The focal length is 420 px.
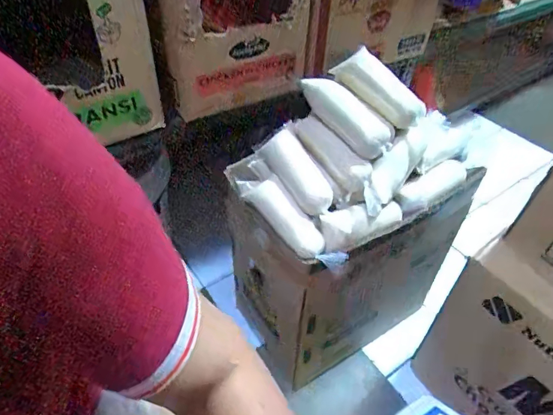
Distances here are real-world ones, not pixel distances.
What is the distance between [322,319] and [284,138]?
315 mm

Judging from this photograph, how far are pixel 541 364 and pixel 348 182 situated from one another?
37.0 cm

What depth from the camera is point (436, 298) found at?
1.074 m

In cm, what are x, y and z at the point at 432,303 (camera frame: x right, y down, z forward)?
(39.9, 24.6, 106.7)

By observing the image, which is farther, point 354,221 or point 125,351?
point 354,221

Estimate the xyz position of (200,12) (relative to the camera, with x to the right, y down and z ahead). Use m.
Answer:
(-0.098, -0.253, 0.542)

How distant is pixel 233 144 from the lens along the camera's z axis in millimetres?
660

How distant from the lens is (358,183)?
1.825ft

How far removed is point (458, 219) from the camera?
744 mm

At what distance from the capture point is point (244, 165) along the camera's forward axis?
25.52 inches

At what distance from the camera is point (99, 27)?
494 mm

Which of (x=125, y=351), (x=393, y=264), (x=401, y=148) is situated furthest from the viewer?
(x=393, y=264)

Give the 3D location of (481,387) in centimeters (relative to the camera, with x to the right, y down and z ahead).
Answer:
(33.2, 29.2, 67.6)

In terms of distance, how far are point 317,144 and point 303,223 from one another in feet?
0.367

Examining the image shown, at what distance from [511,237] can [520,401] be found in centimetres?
25.1

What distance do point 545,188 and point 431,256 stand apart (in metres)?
0.319

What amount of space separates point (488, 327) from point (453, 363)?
0.117 metres

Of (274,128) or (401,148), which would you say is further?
(274,128)

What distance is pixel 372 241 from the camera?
0.590 m

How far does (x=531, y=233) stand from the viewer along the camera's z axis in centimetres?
55.8

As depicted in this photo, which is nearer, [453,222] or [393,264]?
[393,264]

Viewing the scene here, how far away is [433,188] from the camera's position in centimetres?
63.7

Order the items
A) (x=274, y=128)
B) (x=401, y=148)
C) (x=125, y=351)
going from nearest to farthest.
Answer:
(x=125, y=351)
(x=401, y=148)
(x=274, y=128)
